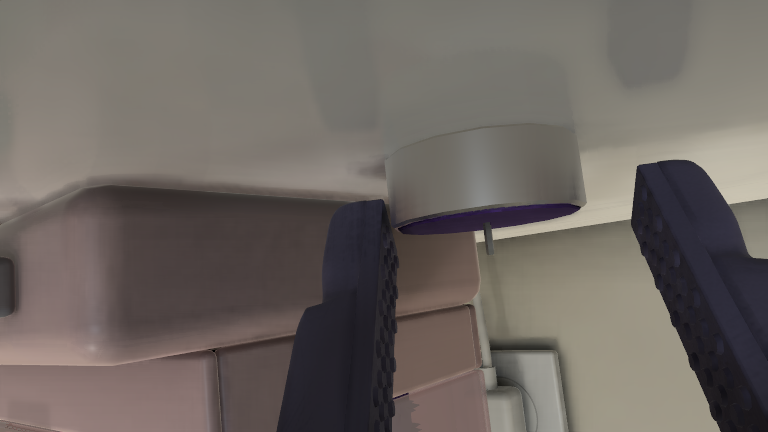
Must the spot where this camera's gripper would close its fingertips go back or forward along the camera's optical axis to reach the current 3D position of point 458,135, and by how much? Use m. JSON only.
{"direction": "back", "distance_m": 0.023}

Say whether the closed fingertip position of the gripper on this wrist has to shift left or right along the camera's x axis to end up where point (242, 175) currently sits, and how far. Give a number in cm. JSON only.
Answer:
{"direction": "left", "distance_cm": 3.0}

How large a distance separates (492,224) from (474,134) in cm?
2.8

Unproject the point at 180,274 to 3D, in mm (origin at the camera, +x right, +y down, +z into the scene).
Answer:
(-39, 11, 108)

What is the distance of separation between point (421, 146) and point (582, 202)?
0.103ft

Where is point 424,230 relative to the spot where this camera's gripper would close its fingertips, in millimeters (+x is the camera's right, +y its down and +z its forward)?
(6, 1, -5)

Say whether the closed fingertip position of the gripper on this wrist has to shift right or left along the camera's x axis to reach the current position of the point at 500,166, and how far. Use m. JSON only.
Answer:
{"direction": "right", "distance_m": 0.017}

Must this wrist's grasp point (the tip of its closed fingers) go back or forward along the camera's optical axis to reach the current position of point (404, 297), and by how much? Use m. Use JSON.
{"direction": "forward", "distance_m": 0.041}

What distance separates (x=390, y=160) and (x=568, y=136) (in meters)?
0.033

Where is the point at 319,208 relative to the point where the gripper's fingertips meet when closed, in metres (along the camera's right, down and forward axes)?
(-0.018, -0.004, 0.022)

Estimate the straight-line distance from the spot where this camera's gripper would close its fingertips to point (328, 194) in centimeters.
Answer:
3.2

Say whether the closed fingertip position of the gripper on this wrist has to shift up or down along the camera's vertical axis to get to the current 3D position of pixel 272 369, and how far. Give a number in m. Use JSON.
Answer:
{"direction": "down", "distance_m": 0.032}

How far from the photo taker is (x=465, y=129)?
0.316 feet

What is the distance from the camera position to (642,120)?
103 millimetres

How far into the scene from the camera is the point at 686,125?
111 millimetres

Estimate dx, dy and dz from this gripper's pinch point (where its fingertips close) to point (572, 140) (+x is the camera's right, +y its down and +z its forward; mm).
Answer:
(33, -16, -15)

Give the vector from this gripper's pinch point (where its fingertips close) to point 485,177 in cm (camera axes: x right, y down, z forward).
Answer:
(1.5, -0.9, -2.5)

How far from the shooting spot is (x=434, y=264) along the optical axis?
0.173 metres

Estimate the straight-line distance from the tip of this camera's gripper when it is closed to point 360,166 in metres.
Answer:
0.014

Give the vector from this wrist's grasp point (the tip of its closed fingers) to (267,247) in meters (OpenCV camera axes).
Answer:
(-0.028, 0.005, 0.006)
